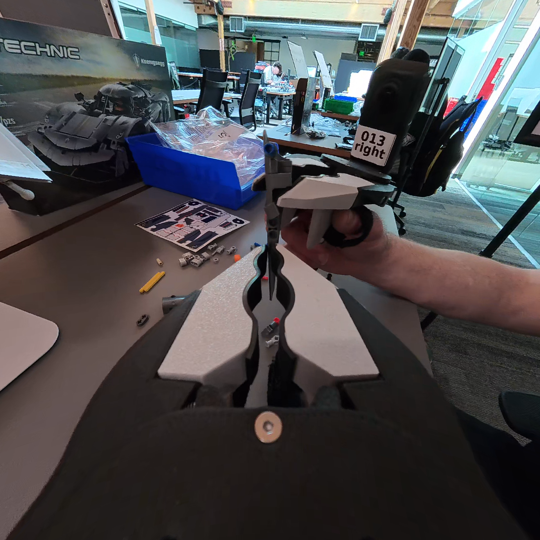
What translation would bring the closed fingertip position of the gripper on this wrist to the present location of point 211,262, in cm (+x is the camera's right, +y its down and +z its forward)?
(-9.1, 0.4, 20.5)

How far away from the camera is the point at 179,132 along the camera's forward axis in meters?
0.53

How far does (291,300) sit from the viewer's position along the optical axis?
0.09 metres

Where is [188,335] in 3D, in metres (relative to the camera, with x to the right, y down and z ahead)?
(-0.027, 0.022, 0.075)

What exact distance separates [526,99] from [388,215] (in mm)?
3741

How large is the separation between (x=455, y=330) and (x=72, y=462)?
5.384 ft

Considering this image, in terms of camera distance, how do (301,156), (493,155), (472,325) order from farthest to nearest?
(493,155)
(472,325)
(301,156)

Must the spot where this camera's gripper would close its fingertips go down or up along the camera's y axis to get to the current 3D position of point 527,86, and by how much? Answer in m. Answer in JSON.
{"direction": "up", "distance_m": 2.048}

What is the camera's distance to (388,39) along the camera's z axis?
4.34 metres

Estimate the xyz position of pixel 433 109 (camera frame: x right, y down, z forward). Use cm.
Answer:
(95.2, -93.4, 131.9)

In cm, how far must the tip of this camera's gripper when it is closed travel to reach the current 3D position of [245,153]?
46.4

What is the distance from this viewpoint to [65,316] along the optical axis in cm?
26.1

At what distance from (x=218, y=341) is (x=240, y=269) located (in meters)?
0.04

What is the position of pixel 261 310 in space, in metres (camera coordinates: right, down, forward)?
(-0.011, 0.052, 0.293)

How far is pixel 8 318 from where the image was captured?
9.83 inches

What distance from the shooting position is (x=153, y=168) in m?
0.52

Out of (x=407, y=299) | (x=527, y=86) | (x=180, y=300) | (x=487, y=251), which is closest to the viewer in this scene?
(x=180, y=300)

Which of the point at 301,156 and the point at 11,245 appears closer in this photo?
the point at 301,156

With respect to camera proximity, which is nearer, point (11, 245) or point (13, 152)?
point (13, 152)

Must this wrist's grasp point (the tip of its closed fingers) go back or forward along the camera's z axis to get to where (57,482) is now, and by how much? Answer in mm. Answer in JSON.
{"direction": "back", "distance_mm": 107}

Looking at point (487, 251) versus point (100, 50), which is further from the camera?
point (487, 251)

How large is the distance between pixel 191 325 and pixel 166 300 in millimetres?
217

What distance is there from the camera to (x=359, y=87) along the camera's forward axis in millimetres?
4872

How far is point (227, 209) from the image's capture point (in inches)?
19.59

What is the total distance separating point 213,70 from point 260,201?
2095 mm

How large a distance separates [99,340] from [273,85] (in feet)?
20.31

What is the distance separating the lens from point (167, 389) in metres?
0.06
